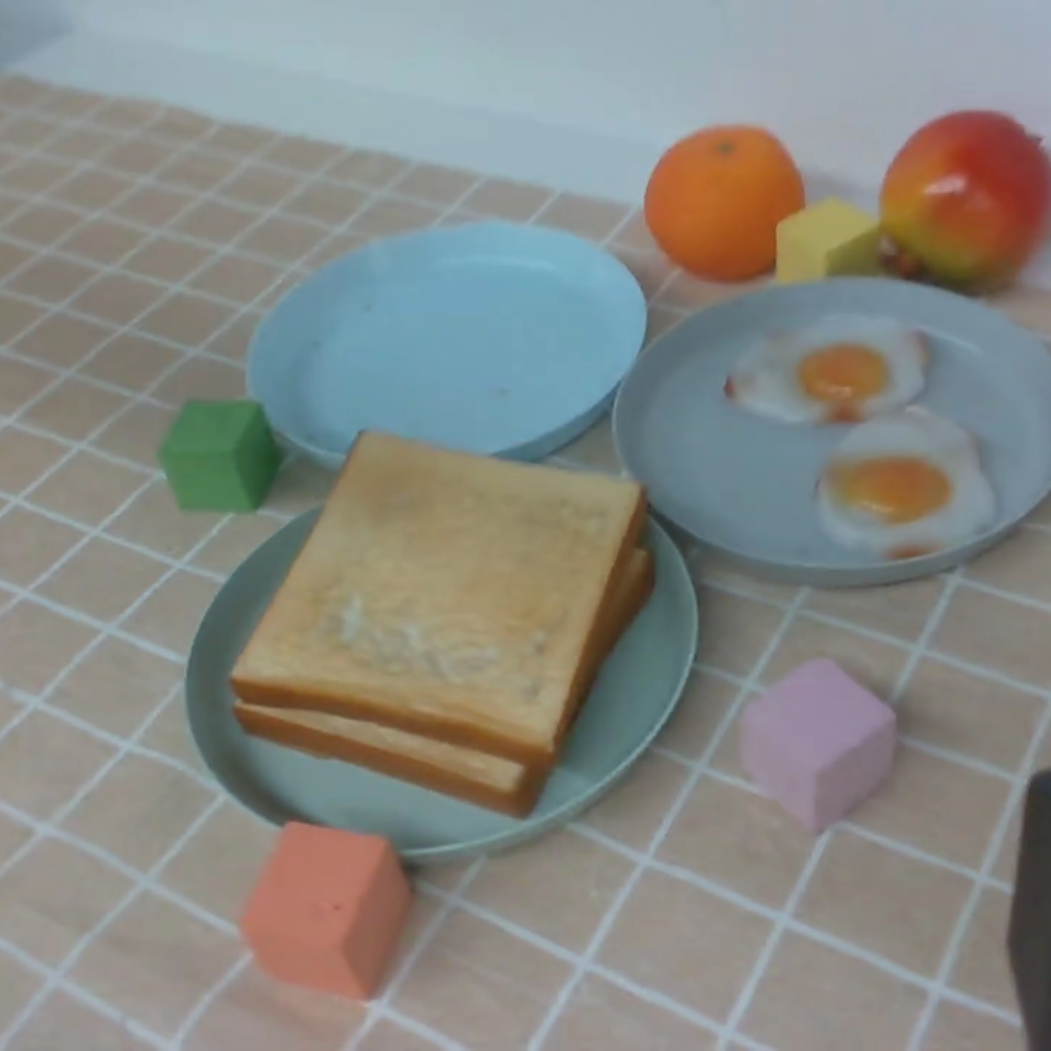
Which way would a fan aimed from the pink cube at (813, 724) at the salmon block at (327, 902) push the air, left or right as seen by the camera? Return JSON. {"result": "left"}
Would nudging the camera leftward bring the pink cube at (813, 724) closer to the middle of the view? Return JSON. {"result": "no"}
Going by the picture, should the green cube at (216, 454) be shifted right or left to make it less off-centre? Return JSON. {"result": "right"}
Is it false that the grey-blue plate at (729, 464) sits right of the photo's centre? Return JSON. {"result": "no"}
